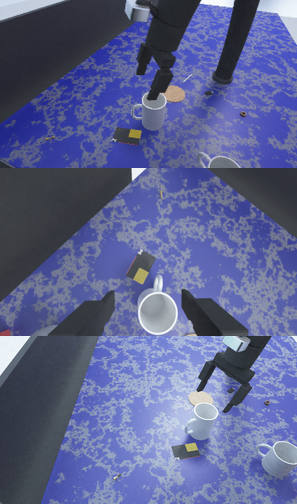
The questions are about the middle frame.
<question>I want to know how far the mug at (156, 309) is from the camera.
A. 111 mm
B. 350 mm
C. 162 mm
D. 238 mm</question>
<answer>B</answer>
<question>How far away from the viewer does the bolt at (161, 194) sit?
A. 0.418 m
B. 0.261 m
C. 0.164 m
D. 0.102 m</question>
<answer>A</answer>
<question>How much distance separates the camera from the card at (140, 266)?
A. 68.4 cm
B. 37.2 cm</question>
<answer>B</answer>
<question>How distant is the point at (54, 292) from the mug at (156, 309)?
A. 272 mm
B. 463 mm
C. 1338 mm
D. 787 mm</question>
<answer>A</answer>
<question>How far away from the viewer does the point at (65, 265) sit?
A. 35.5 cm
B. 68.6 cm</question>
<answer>A</answer>
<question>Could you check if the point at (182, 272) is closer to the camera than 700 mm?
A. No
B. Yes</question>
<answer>B</answer>
